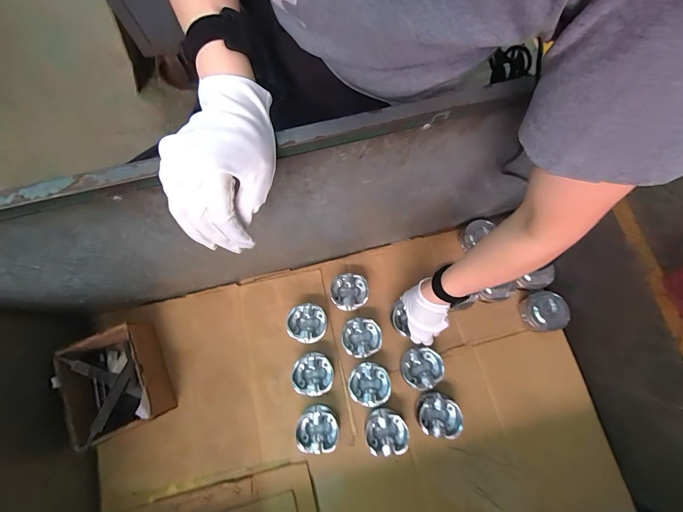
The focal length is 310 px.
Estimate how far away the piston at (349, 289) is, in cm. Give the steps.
Edges: (330, 291), (369, 291)
Actual size: about 8.9 cm
Size in pixels = 369 - 330 = 39 px
Distance = focal length * actual size / size in pixels = 310 * 8.9 / 39 = 70.7 cm
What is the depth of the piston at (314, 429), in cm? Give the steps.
Edges: (317, 404), (317, 454)
Actual size: about 10.4 cm
Size in pixels = 454 - 404 = 50 px
Distance = focal length * actual size / size in pixels = 310 * 10.4 / 50 = 64.5 cm
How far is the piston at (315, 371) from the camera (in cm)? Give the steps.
Edges: (312, 352), (312, 397)
Actual size: about 9.5 cm
Size in pixels = 397 - 352 = 45 px
Distance = focal length * actual size / size in pixels = 310 * 9.5 / 45 = 65.4 cm
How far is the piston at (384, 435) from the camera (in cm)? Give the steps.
Edges: (385, 407), (385, 457)
Actual size: about 10.0 cm
Size in pixels = 457 - 407 = 50 px
Distance = focal length * actual size / size in pixels = 310 * 10.0 / 50 = 62.0 cm
